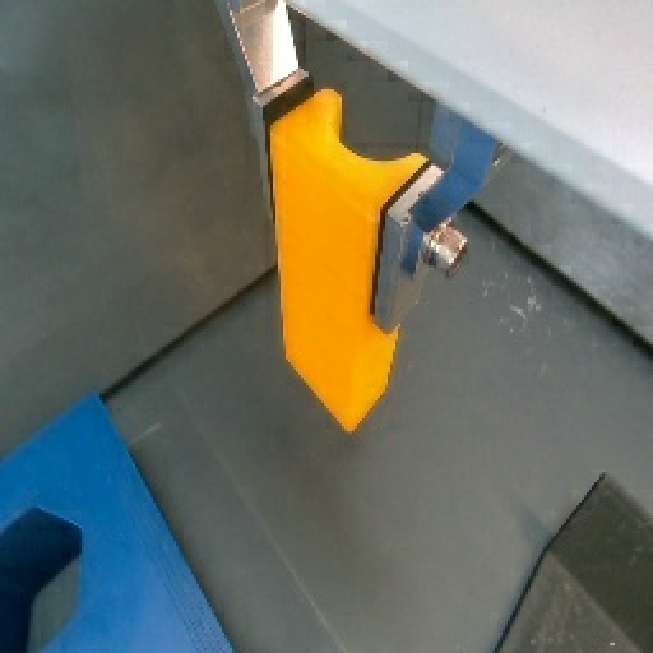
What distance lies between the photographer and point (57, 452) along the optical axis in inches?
6.46

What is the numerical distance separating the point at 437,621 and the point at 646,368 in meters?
0.21

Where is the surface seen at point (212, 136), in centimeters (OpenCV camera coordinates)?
(-6.7, -9.0, 25.1)

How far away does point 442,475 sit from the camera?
22.5 centimetres

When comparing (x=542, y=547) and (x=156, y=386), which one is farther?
(x=156, y=386)

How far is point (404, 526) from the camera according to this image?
210 mm

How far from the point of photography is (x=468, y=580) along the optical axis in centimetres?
20.0

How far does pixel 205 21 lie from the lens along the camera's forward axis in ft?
0.80

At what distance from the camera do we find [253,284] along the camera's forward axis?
281 mm

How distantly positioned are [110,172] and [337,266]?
0.16m

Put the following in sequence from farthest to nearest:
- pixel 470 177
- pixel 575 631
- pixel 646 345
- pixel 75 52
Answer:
pixel 646 345, pixel 75 52, pixel 575 631, pixel 470 177

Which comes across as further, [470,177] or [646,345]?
[646,345]

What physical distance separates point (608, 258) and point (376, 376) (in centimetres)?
21.6

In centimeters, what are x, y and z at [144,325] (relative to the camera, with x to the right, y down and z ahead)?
(-10.3, -0.1, 23.4)

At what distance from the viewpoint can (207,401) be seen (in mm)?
236

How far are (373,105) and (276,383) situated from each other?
19.1cm

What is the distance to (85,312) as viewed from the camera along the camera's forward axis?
8.53 inches

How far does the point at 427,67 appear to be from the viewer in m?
0.08

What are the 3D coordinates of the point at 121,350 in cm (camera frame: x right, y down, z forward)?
(-11.4, 1.0, 22.8)

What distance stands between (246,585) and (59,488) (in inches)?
3.50

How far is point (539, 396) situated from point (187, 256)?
0.765 ft

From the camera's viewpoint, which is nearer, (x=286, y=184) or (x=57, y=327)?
(x=286, y=184)

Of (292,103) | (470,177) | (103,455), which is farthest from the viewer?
(103,455)
